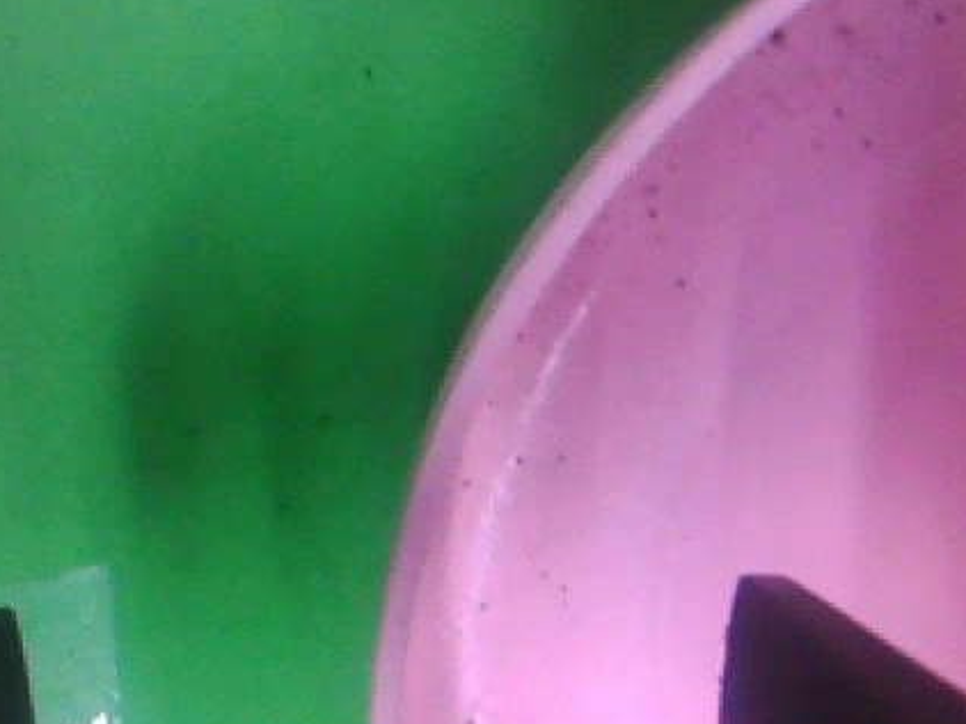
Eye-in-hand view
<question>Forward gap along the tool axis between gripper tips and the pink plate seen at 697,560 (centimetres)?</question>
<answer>2.8 cm</answer>
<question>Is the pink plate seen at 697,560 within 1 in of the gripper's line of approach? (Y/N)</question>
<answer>N</answer>
